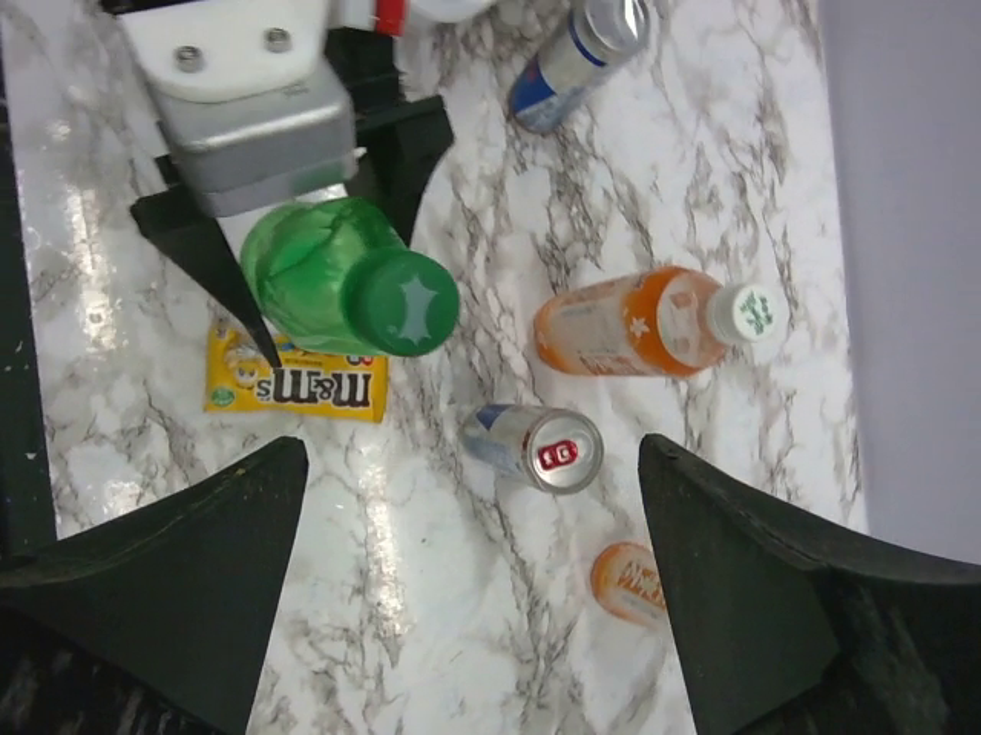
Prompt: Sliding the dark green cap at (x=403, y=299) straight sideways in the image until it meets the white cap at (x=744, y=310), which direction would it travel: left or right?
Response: Right.

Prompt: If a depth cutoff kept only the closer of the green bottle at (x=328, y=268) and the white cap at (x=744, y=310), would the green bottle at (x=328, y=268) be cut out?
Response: No.

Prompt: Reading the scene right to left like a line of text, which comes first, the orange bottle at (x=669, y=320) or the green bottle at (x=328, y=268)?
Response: The orange bottle.

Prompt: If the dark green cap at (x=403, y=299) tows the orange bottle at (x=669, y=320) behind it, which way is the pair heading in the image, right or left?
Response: Left.

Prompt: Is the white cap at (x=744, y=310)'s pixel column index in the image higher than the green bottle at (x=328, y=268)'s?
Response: Yes.

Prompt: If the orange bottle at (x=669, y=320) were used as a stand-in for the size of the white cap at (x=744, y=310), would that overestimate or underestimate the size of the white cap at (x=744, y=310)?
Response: Overestimate.

